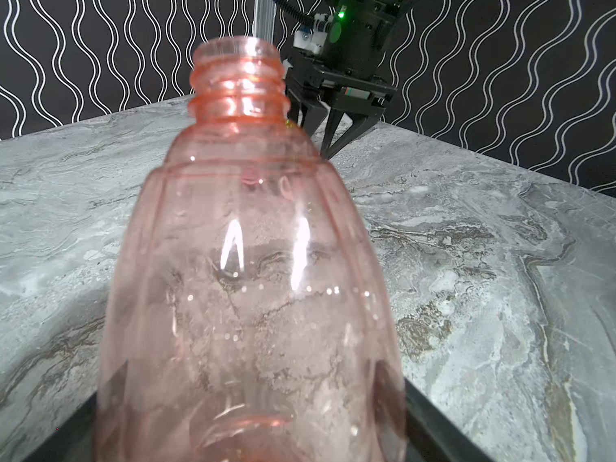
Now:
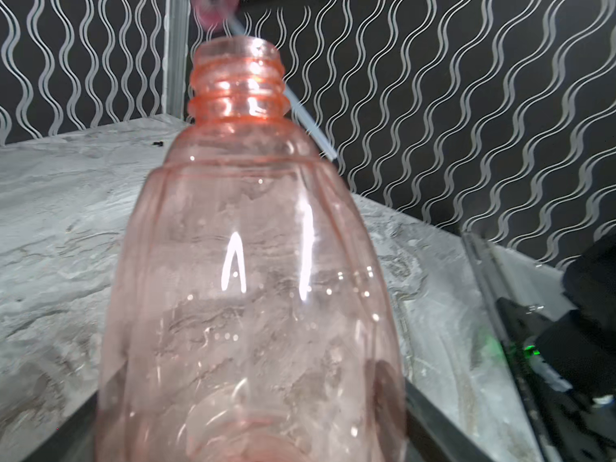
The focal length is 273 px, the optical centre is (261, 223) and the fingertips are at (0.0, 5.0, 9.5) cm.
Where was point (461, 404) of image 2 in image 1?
out of view
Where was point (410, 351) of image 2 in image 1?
[545, 320]
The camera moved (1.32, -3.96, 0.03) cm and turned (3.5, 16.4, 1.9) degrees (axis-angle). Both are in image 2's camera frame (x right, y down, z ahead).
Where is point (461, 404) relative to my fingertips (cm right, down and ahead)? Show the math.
Same point in image 1: out of view, so can't triangulate
Depth by eye ≈ 25.2 cm
Right of the camera ≈ 18.6 cm
Down from the camera ≈ 15.6 cm
From the fingertips = (right, down, depth) − fingertips = (18.6, 15.6, 25.2) − (0.0, 5.0, 9.5) = (18.6, 10.6, 15.7) cm
Between the fingers? no
